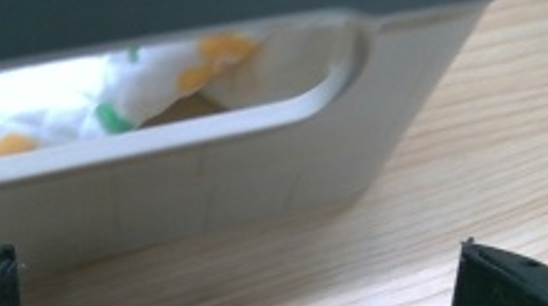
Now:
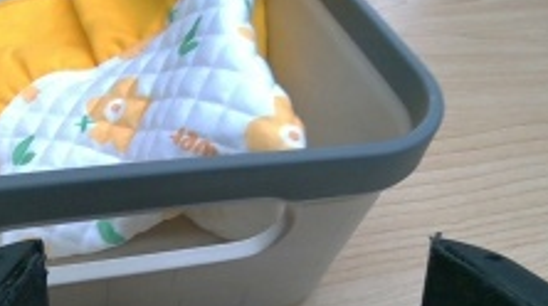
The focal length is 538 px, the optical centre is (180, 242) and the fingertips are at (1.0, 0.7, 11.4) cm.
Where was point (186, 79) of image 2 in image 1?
out of view
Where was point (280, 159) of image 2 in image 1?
out of view
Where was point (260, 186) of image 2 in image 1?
out of view
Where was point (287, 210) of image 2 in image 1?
[360, 38]
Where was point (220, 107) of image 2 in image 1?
out of view
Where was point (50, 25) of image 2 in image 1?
out of view
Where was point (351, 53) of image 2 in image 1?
out of view
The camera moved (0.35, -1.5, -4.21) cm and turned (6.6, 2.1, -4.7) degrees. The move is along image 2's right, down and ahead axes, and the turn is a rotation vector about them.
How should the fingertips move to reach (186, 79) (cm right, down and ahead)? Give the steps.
In image 1: out of view, so can't triangulate
Depth by eye ≈ 17.8 cm
Right of the camera = (x − centre x) × depth / focal length = (186 − 180) × 17.8 / 538 = 0.2 cm
Down from the camera = (y − centre y) × depth / focal length = (79 − 242) × 17.8 / 538 = -5.4 cm
From the fingertips = (right, down, depth) − fingertips = (0.2, -5.4, 17.8) − (1.0, 0.7, 11.4) = (-0.8, -6.1, 6.4) cm
Between the fingers? no
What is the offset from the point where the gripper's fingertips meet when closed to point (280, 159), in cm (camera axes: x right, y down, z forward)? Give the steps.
In image 1: out of view, so can't triangulate
Depth by eye ≈ 13.0 cm
Right of the camera = (x − centre x) × depth / focal length = (280 − 180) × 13.0 / 538 = 2.4 cm
Down from the camera = (y − centre y) × depth / focal length = (159 − 242) × 13.0 / 538 = -2.0 cm
From the fingertips = (right, down, depth) − fingertips = (2.4, -2.0, 13.0) − (1.0, 0.7, 11.4) = (1.4, -2.7, 1.6) cm
Between the fingers? no
